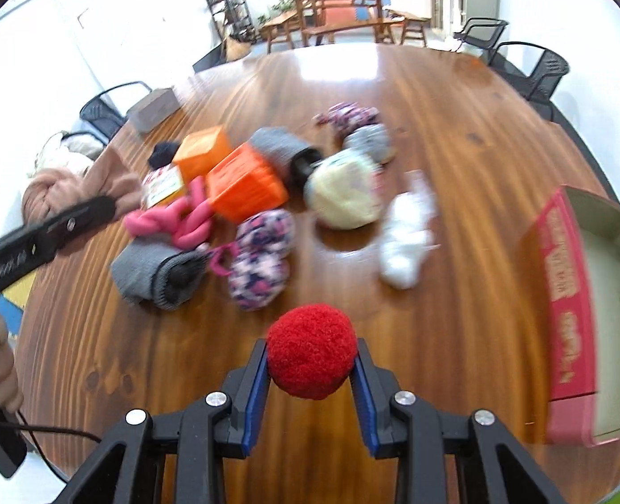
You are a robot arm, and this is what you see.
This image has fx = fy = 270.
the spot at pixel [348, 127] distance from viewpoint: 0.304m
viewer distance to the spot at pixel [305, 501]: 0.133m
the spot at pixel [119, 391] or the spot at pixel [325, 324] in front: the spot at pixel [325, 324]
